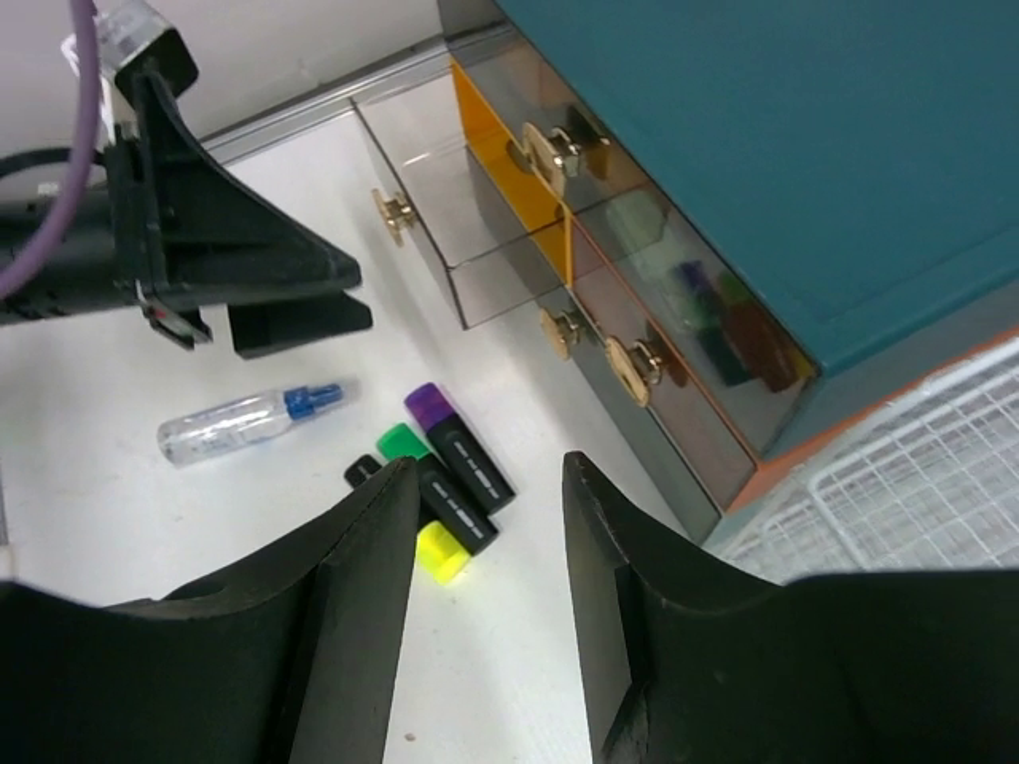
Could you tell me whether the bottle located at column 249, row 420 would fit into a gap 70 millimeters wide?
yes

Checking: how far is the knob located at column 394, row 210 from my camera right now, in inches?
14.7

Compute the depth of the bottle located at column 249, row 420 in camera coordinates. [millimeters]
442

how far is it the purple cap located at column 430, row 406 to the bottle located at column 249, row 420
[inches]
5.1

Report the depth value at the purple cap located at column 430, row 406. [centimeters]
43.9

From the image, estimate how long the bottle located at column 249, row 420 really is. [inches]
5.1

